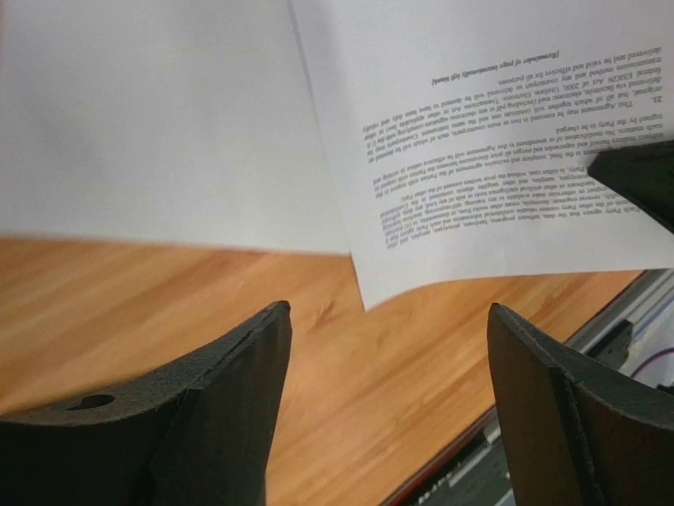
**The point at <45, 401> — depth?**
20.4 cm

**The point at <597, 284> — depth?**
44.9 cm

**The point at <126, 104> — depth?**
17.9 cm

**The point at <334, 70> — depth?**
21.6 cm

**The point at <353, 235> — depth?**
25.7 cm

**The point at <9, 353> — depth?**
18.9 cm

